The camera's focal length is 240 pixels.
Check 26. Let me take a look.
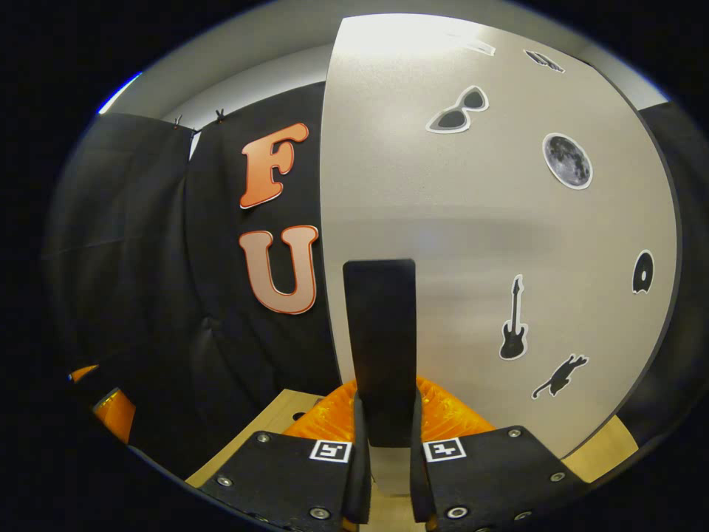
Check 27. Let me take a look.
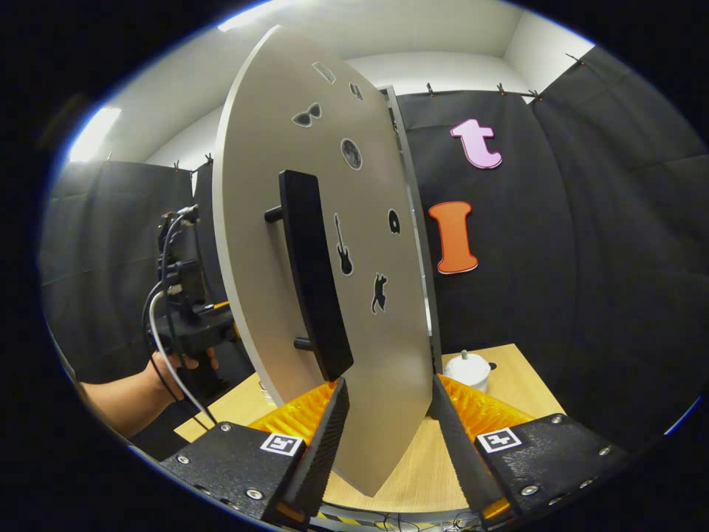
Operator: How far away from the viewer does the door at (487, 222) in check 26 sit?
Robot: 12.6 centimeters.
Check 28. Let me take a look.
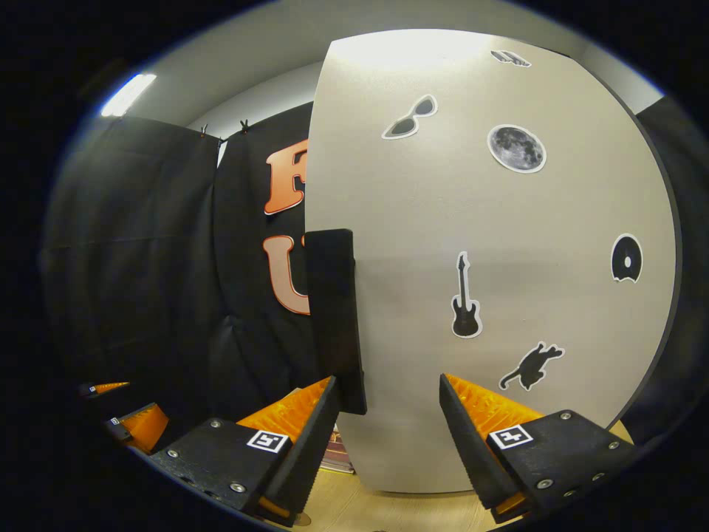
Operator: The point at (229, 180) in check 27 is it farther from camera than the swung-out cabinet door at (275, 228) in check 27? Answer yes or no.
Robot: No.
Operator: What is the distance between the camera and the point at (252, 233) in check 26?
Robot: 59.3 centimeters.
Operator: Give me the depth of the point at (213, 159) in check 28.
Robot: 89.1 centimeters.
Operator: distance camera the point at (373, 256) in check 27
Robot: 26.4 centimeters.
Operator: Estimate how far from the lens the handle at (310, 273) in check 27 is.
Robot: 13.8 centimeters.
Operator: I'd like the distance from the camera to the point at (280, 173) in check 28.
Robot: 74.6 centimeters.
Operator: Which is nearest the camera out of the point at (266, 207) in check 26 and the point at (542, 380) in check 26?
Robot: The point at (542, 380) in check 26.
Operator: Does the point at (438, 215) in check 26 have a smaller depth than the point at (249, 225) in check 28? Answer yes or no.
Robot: Yes.
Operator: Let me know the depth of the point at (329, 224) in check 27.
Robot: 20.3 centimeters.
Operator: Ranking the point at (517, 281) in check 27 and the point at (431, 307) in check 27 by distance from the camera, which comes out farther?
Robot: The point at (517, 281) in check 27.
